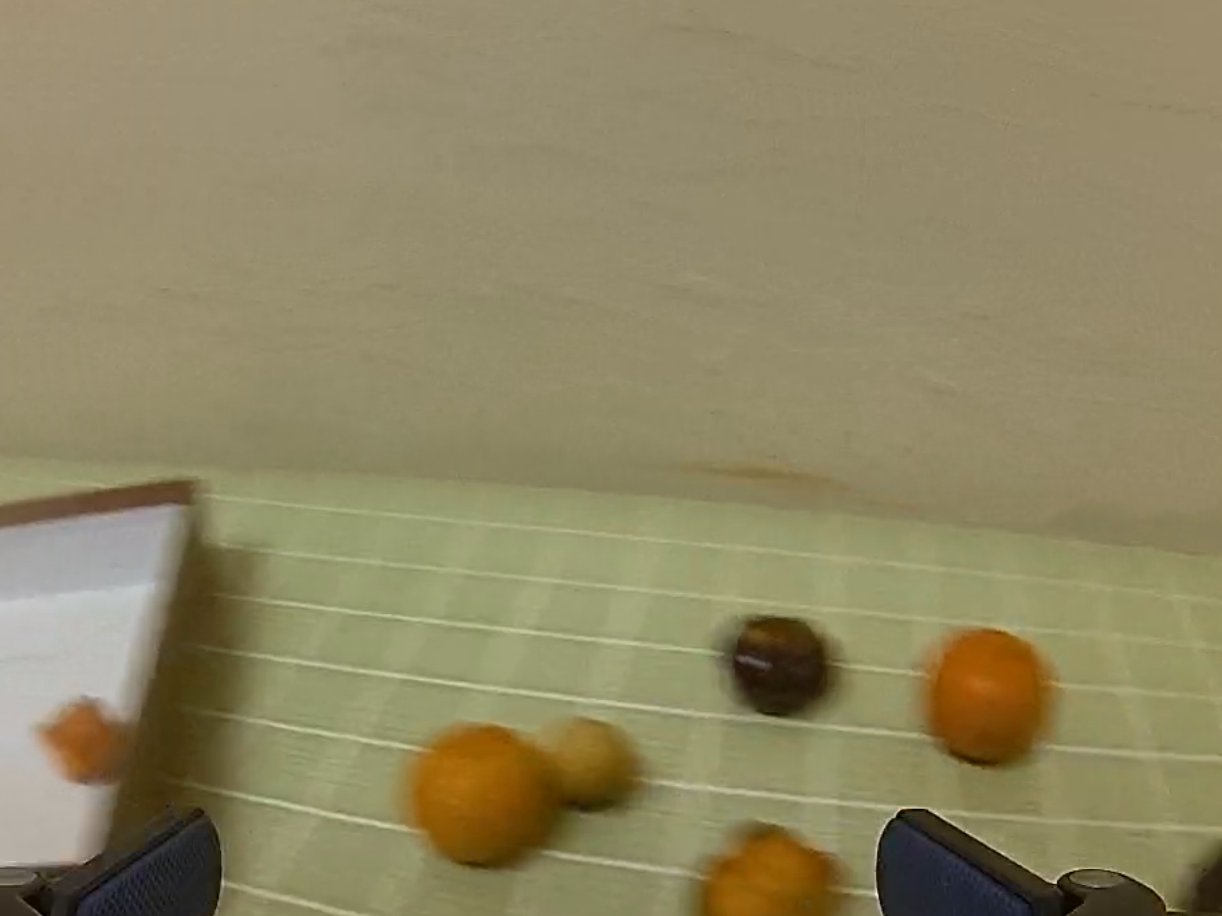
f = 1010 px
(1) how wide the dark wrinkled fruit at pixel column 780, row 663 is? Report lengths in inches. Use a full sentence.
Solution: From the image, the width of the dark wrinkled fruit at pixel column 780, row 663 is estimated at 1.4 inches.
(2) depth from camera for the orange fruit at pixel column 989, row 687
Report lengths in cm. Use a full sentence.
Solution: The z-distance from the camera to the orange fruit at pixel column 989, row 687 is 28.5 centimetres.
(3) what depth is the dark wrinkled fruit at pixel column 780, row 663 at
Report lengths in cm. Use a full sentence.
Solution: From the lens, the dark wrinkled fruit at pixel column 780, row 663 is about 32.0 centimetres away.
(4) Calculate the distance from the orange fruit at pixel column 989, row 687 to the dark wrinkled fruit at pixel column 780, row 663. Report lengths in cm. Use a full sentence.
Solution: Between the orange fruit at pixel column 989, row 687 and the dark wrinkled fruit at pixel column 780, row 663, the distance is 6.9 centimetres.
